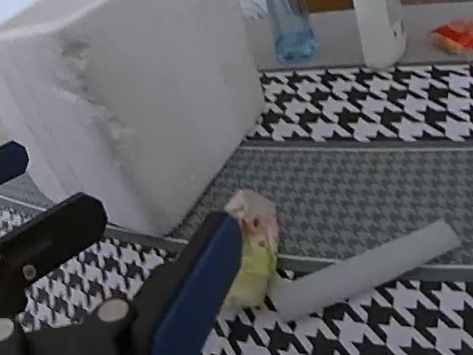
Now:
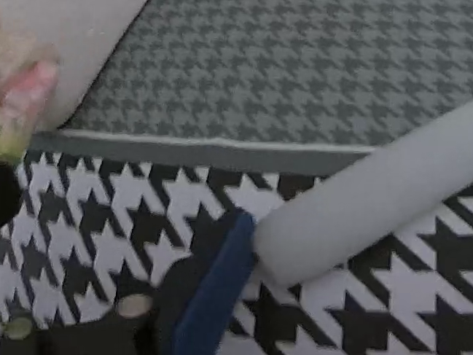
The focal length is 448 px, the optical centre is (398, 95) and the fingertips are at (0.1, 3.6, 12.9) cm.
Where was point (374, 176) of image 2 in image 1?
[338, 272]
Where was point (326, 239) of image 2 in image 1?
[308, 301]
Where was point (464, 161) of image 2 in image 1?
[387, 268]
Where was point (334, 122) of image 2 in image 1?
[327, 246]
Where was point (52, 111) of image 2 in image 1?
[161, 225]
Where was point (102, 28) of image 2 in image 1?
[196, 179]
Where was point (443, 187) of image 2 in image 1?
[374, 281]
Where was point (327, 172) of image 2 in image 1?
[314, 270]
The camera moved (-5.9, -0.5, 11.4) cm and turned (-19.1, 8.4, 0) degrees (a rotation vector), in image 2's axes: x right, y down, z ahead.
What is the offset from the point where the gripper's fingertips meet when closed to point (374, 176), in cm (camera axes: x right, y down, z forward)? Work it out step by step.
Match in image 1: (338, 272)
Lens distortion: large, but it has little effect on this depth
Without the rotation = (338, 272) rotated by (19.1, -8.4, 0) degrees = (276, 117)
Disparity in x = 276 - 374 = -98 px
Pixels from centre = 276 - 398 = -122 px
Depth = (focal length · move right - pixels from centre · move ahead) / disparity = (448 · (-5.9) - (-122) · 11.4) / (-98) = (-2643.2 - (-1390.8)) / (-98) = -1252.4 / (-98) = 12.8 cm
Right of the camera = (x - centre x) · depth / focal length = (374 - 398) · 12.8 / 448 = -0.7 cm
Down from the camera = (y - centre y) · depth / focal length = (176 - 95) · 12.8 / 448 = 2.3 cm
From the fingertips = (right, down, depth) - fingertips = (-0.7, 2.3, 12.8) - (0.1, 3.6, 12.9) = (-0.8, -1.3, -0.1) cm
Between the fingers? maybe
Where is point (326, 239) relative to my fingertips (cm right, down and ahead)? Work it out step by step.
Match in image 1: (308, 301)
Lens distortion: too large to triangulate
Depth ≈ 11.5 cm
Right of the camera ≈ -1.9 cm
Down from the camera ≈ 3.9 cm
From the fingertips = (right, down, depth) - fingertips = (-1.9, 3.9, 11.5) - (0.1, 3.6, 12.9) = (-2.0, 0.3, -1.4) cm
Between the fingers? maybe
